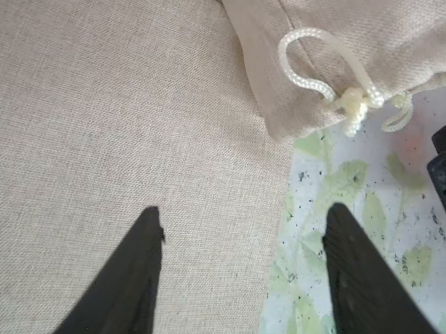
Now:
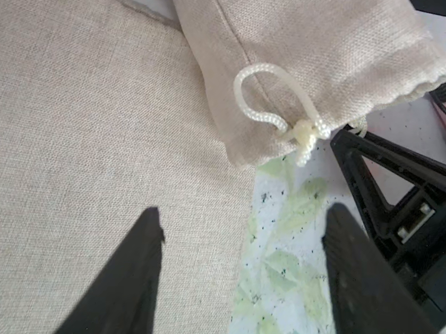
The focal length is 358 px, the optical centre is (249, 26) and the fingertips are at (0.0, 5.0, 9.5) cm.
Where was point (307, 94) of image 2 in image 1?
[358, 60]
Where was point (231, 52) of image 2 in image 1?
[273, 18]
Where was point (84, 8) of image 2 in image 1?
out of view
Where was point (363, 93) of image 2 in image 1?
[422, 59]
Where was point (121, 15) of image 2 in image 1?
out of view
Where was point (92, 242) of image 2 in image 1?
[130, 208]
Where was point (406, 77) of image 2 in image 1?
out of view
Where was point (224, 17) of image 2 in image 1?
out of view
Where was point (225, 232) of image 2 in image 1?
[262, 208]
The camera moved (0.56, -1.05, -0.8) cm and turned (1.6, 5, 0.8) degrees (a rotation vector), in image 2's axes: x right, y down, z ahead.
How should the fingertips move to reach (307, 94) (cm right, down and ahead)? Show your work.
In image 1: (358, 60)
Lens distortion: small
Without the rotation = (358, 60) rotated by (-1.6, -5, -0.8) degrees = (325, 68)
Parallax in y = 68 − 94 = -26 px
Pixels from centre = 68 − 26 = 42 px
Depth = (focal length × move down − pixels from centre × move ahead) ÷ parallax = (358 × (-1.05) − 42 × (-0.8)) ÷ (-26) = (-375.9 − (-33.6)) ÷ (-26) = -342.3 ÷ (-26) = 13.2 cm
Right of the camera = (x − centre x) × depth ÷ focal length = (307 − 249) × 13.2 ÷ 358 = 2.1 cm
Down from the camera = (y − centre y) × depth ÷ focal length = (94 − 26) × 13.2 ÷ 358 = 2.5 cm
From the fingertips = (right, down, depth) − fingertips = (2.1, 2.5, 13.2) − (0.0, 5.0, 9.5) = (2.1, -2.5, 3.7) cm
Between the fingers? no
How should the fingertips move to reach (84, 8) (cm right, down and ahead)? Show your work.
In image 1: out of view, so can't triangulate
Depth ≈ 19.4 cm
Right of the camera = (x − centre x) × depth ÷ focal length = (84 − 249) × 19.4 ÷ 358 = -8.9 cm
Down from the camera = (y − centre y) × depth ÷ focal length = (8 − 26) × 19.4 ÷ 358 = -1.0 cm
From the fingertips = (right, down, depth) − fingertips = (-8.9, -1.0, 19.4) − (0.0, 5.0, 9.5) = (-8.9, -6.0, 9.9) cm
Between the fingers? no
